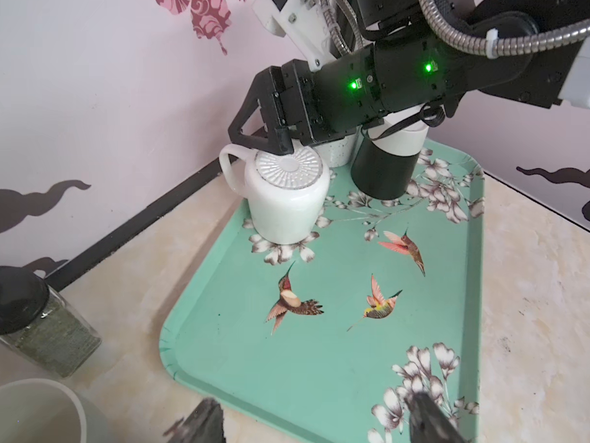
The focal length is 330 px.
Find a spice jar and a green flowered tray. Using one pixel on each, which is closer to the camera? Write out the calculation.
Spice jar: pixel (16, 309), depth ≈ 21.8 cm
Green flowered tray: pixel (288, 337), depth ≈ 33.5 cm
Compare the depths: 21.8 < 33.5
Closer: spice jar
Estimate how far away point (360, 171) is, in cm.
45.5
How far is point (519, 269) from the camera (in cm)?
43.4
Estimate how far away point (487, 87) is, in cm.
20.5
